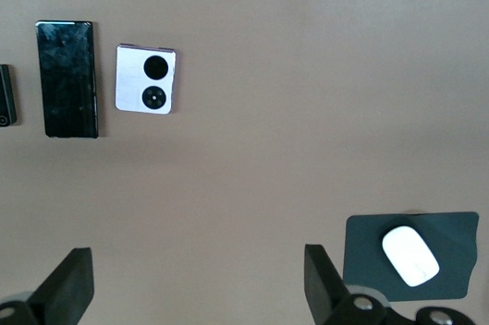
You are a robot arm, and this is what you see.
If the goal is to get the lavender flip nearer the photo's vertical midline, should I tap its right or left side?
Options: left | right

left

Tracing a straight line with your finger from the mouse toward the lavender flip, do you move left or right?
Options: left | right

left

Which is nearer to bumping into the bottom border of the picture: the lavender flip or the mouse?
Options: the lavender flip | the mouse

the mouse

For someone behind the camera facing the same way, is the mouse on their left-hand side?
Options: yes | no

no

